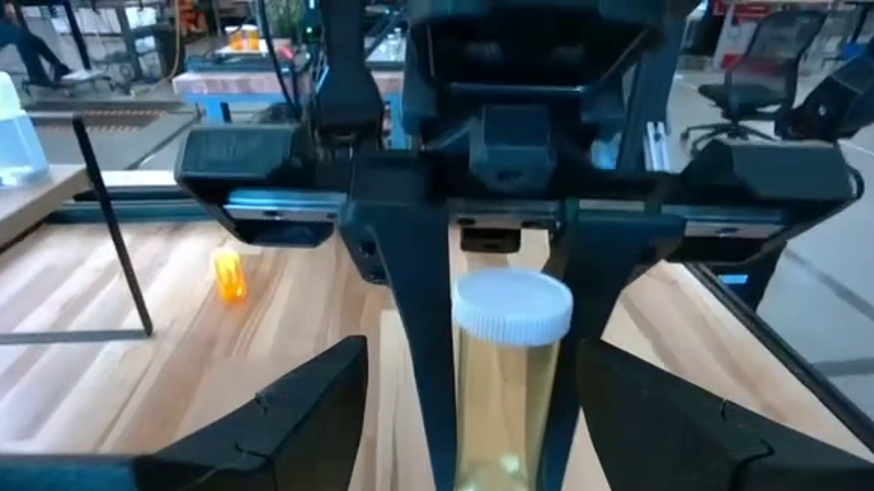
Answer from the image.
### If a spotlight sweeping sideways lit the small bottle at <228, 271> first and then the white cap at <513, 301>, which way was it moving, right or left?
right

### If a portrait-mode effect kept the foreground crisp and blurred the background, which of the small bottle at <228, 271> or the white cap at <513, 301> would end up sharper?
the white cap

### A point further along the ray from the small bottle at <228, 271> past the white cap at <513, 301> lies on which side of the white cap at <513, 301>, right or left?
right

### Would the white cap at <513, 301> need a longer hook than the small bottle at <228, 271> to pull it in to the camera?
no

